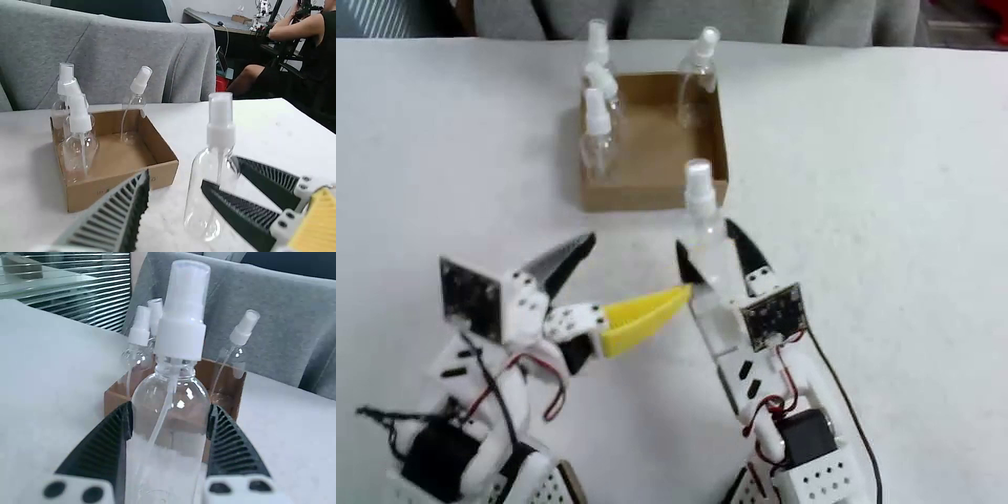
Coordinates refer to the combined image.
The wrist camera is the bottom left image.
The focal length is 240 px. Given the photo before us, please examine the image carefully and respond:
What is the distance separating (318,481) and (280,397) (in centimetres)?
16.0

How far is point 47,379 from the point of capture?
368mm

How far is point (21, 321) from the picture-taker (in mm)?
530

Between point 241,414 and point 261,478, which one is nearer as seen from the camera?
point 261,478

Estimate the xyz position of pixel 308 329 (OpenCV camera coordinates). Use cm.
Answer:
(22.1, -7.8, 38.5)

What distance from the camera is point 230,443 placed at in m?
0.100

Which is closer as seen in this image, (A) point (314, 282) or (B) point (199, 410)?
(B) point (199, 410)

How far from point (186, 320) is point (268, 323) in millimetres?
346

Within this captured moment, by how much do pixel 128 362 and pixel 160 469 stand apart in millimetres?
168

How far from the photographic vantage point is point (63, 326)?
1.753 feet

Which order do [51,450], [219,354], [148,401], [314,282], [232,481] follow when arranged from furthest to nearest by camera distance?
1. [219,354]
2. [314,282]
3. [51,450]
4. [148,401]
5. [232,481]

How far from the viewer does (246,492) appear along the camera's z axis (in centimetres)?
7.0

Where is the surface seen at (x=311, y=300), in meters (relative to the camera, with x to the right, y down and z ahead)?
(0.213, -0.118, 0.361)

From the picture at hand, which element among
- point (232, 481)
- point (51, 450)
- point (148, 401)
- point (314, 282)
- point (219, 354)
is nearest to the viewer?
point (232, 481)

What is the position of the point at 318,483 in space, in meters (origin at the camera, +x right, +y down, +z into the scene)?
(0.165, 0.120, 0.268)

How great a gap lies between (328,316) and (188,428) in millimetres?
355

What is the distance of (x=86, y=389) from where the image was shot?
0.358 meters

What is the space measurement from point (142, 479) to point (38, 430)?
205 millimetres

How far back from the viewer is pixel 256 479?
76 millimetres

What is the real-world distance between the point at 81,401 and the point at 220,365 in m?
0.213

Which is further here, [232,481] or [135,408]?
[135,408]

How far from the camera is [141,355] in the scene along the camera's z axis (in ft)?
0.888

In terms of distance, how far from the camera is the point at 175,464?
0.429 ft
